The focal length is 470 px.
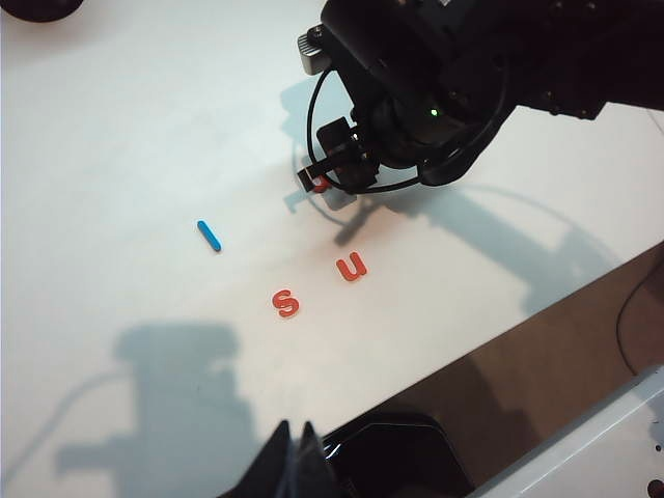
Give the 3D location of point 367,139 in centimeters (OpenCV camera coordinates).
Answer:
(2.1, -8.5, 35.9)

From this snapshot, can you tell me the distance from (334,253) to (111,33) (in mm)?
306

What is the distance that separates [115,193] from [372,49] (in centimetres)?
27.9

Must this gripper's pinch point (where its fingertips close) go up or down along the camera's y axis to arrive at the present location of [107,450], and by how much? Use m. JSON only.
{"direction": "down", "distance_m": 0.118}

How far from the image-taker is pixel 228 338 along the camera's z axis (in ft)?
1.33

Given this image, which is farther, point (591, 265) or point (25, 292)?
point (591, 265)

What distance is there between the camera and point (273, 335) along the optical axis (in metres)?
0.41

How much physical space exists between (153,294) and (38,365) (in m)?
0.10

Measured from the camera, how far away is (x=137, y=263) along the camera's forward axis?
0.41m

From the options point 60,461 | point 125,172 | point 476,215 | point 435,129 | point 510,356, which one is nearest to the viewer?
point 435,129

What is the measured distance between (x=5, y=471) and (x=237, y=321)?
0.20 m

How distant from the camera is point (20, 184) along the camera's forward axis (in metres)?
0.41

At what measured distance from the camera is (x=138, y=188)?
1.399ft

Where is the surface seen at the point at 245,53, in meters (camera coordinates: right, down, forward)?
(-0.097, -0.200, 0.479)

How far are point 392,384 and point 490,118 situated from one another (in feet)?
0.83

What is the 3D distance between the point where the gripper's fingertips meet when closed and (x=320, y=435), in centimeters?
32.3

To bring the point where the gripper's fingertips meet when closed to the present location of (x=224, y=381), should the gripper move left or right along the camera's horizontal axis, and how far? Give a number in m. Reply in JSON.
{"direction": "left", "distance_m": 0.088}

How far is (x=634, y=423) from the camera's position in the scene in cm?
41.6

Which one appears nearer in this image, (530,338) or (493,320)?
(493,320)

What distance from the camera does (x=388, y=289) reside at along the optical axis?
439mm

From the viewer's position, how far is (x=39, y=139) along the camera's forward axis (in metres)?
0.42

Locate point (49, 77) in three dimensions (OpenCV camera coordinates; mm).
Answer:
(-271, -161, 440)

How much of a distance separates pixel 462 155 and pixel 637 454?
0.31m

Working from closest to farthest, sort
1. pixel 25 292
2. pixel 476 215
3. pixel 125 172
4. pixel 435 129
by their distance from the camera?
pixel 435 129
pixel 25 292
pixel 125 172
pixel 476 215

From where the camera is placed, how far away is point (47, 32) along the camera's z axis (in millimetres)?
451

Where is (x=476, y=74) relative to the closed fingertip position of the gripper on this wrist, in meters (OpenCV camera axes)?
(0.075, -0.123, 0.134)
